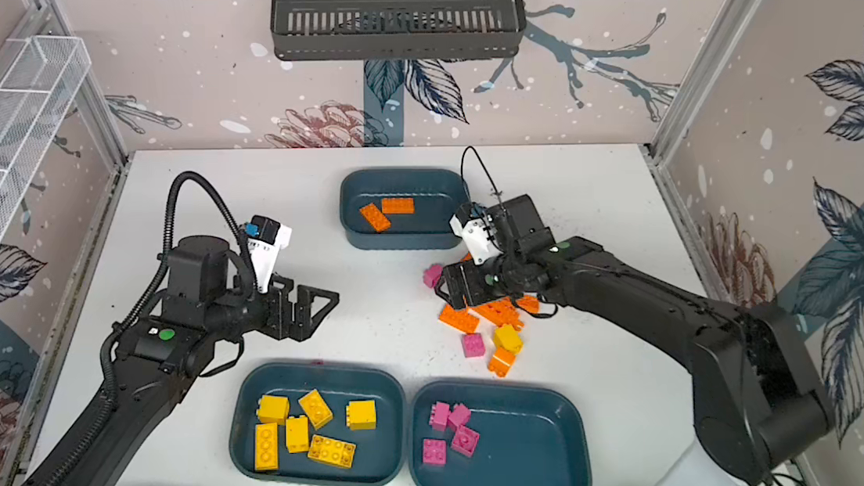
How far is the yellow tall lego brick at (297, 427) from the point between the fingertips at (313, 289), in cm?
21.3
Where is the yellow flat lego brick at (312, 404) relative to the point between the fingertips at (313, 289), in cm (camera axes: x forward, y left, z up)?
7.8, 0.8, -18.8
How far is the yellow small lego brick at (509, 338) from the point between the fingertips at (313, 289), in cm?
35.6
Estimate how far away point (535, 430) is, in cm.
85.0
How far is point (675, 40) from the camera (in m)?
1.089
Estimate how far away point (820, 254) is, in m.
0.829
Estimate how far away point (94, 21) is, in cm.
105.8
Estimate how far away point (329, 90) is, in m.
1.187
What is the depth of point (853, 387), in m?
0.781
